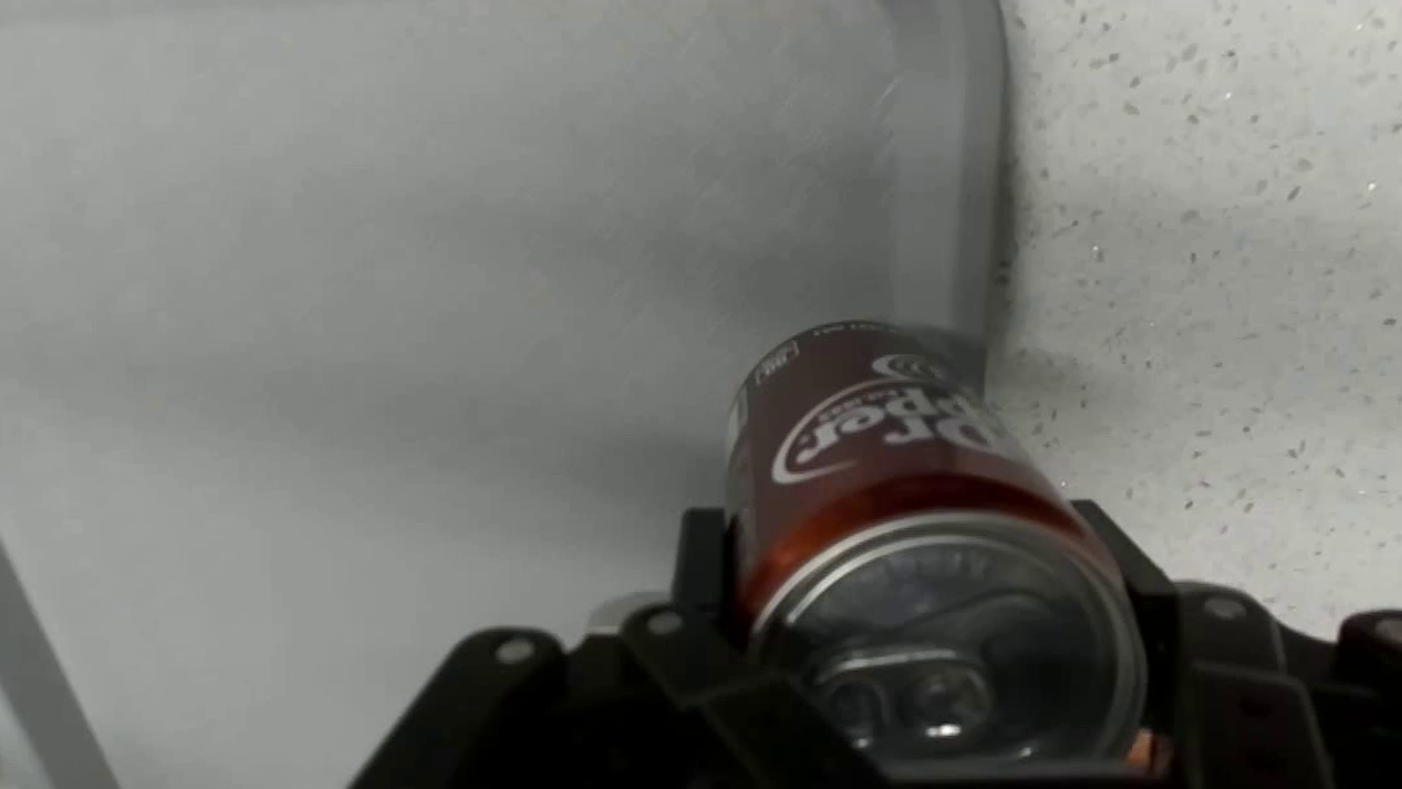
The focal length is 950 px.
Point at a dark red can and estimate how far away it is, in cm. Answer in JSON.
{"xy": [929, 579], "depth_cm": 13.0}
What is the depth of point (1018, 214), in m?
0.234
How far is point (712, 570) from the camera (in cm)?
14.3
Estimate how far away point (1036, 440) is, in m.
0.262
